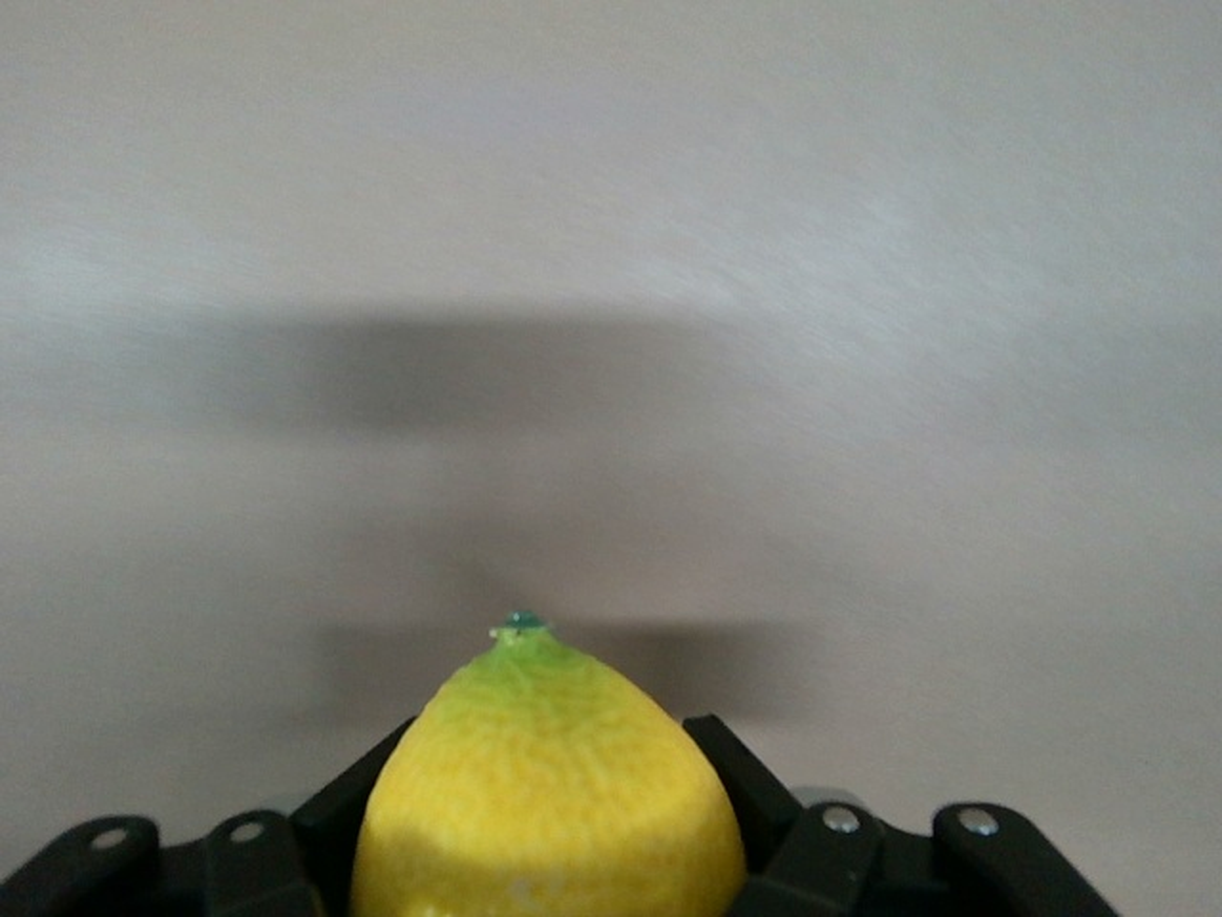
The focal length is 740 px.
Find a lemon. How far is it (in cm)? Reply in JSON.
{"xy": [541, 791], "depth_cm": 10.0}
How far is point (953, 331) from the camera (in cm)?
16.9
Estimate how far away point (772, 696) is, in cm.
18.7
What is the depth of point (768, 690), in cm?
18.7
